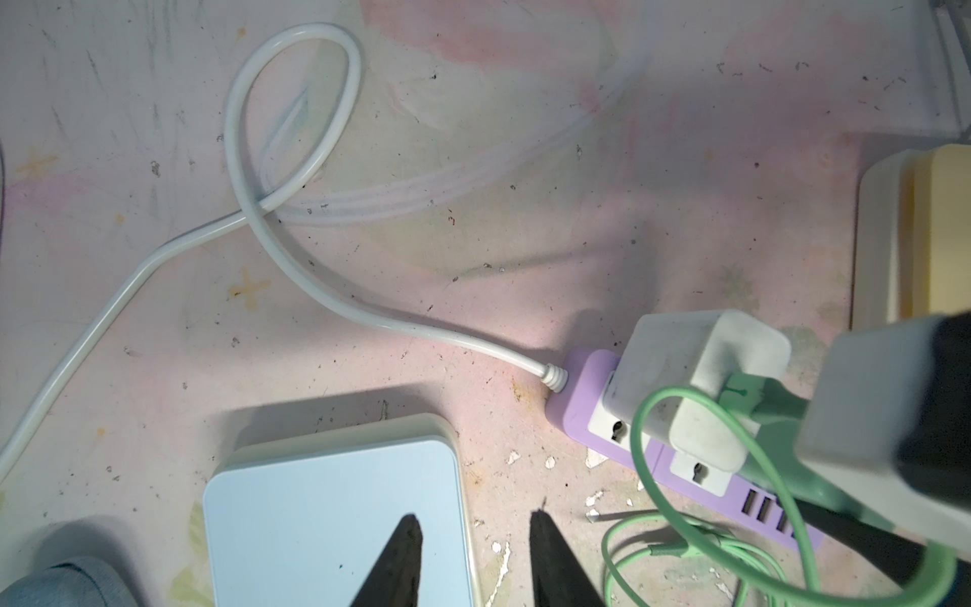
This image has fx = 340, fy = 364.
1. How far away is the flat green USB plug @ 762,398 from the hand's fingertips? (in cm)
10.2cm
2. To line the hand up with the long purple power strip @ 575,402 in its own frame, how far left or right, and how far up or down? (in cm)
right: 5.2cm / down: 2.5cm
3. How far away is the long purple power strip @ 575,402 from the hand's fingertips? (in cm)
9.7cm
